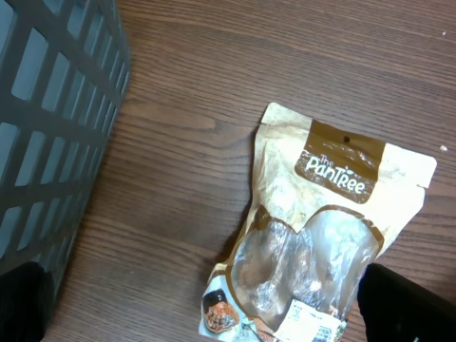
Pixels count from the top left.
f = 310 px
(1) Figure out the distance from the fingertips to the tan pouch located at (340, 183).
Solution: Close to 0.224 m.
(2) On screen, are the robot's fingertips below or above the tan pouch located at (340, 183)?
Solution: In the photo, the robot's fingertips are below the tan pouch located at (340, 183).
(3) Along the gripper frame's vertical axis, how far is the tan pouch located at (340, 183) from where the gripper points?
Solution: Move 0.058 m down.
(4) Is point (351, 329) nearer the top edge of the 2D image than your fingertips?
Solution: No.
